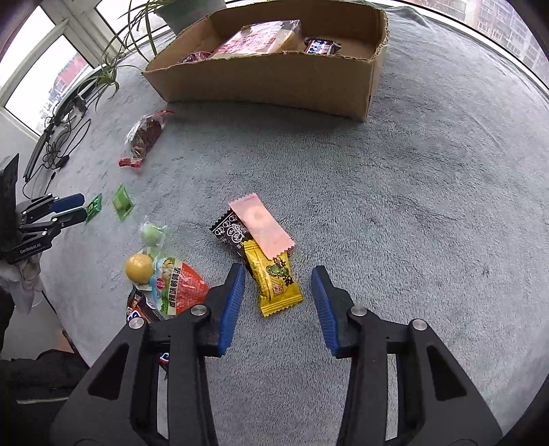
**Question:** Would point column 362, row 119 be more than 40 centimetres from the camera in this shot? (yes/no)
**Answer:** No.

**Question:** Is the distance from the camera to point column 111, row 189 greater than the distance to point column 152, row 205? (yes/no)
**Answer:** Yes.

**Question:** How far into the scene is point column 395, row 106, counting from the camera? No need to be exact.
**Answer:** Looking through the camera, point column 395, row 106 is about 15 centimetres away.

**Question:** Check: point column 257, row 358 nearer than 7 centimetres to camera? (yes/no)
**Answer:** No.

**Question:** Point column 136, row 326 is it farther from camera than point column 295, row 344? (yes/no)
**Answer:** No.

